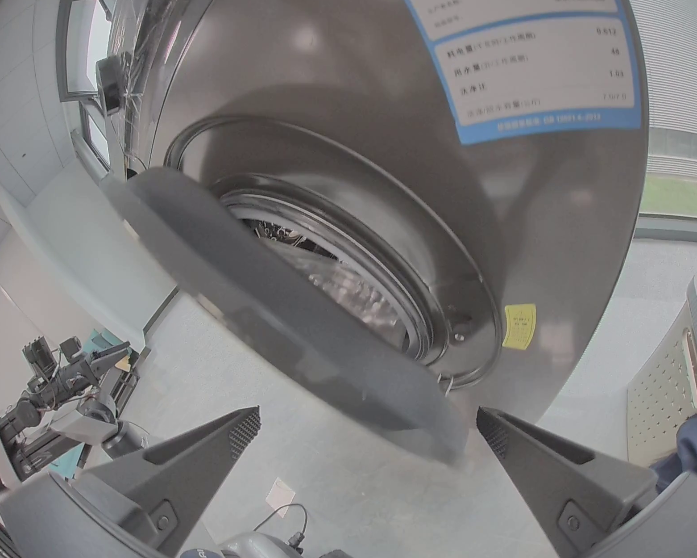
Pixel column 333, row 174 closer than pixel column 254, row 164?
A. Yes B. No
A
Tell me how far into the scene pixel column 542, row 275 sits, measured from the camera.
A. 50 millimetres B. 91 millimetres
B
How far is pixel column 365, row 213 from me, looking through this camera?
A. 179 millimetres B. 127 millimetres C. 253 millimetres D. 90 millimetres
B
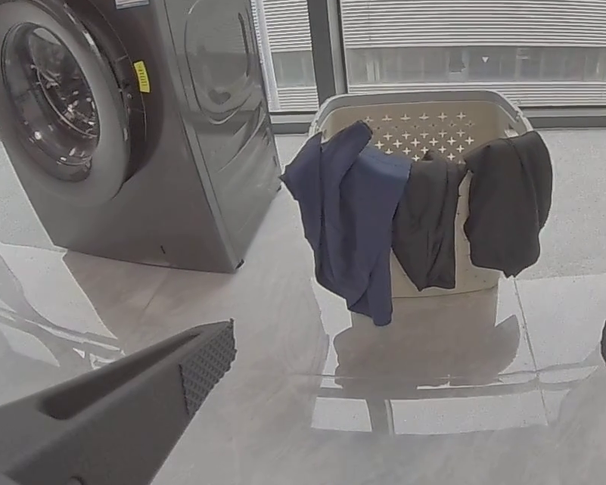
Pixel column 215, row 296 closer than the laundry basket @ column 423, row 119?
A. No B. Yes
A
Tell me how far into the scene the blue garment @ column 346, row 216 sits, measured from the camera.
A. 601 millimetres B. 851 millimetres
A
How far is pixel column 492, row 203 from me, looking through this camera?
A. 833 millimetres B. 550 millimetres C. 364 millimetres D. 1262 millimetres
B
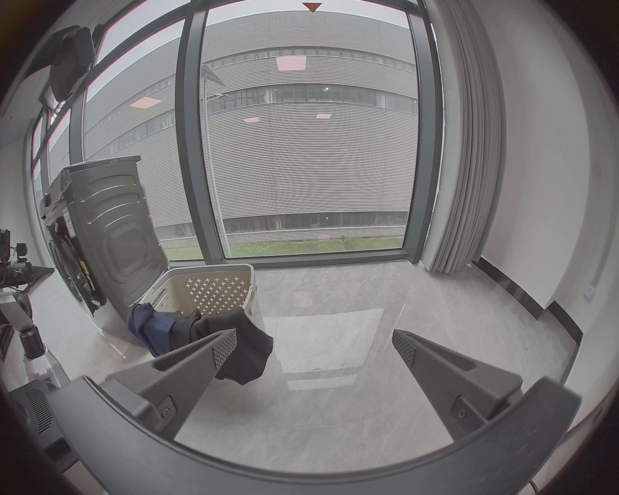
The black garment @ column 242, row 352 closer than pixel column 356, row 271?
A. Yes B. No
A
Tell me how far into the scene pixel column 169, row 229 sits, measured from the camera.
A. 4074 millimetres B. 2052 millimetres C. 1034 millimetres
C
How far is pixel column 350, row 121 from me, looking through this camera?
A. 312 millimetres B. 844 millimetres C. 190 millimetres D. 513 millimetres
B
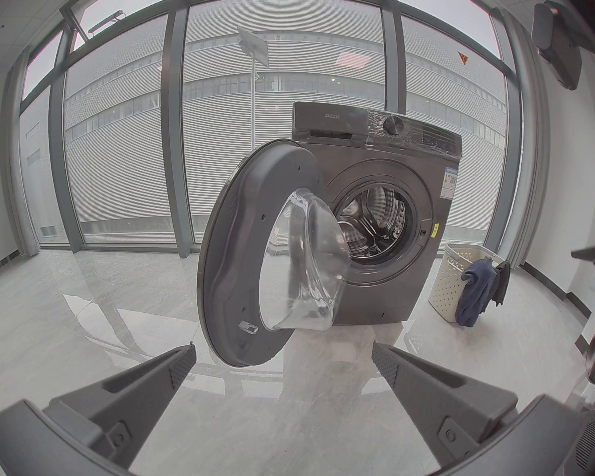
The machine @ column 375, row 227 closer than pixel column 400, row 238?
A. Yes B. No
B
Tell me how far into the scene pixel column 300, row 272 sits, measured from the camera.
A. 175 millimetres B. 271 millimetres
B
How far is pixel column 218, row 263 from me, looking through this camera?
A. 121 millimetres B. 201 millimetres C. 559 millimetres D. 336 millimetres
B
